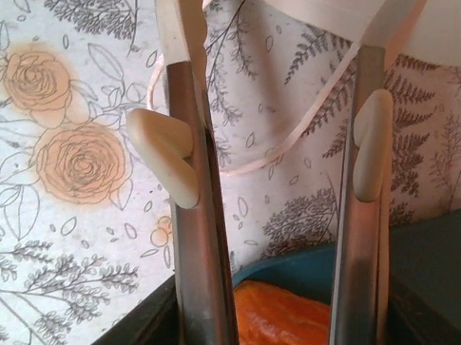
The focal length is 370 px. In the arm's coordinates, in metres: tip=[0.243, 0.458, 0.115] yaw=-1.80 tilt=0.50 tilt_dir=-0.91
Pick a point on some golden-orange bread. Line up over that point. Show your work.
Golden-orange bread: at (282, 326)
Where the gripper would land: (280, 288)
Gap right in the picture ≈ 0.027 m
Gap up in the picture ≈ -0.054 m
Picture right, in the arm's axes = (cos(yaw), sin(yaw)) = (cos(-1.80), sin(-1.80)) = (-0.227, -0.974)
Picture up, in the arm's axes = (-sin(yaw), cos(yaw)) = (0.974, -0.227)
Move = gap right × picture right + gap up × picture up = 0.027 × (-0.227, -0.974) + (-0.054) × (0.974, -0.227) = (-0.059, -0.014) m
New position = tip + move = (0.243, 0.458) + (-0.059, -0.014) = (0.184, 0.444) m
Distance to move = √((-0.059)² + (-0.014)²) = 0.061 m
Lined up to begin with (within 0.02 m)? 0.061 ≥ 0.02, so no
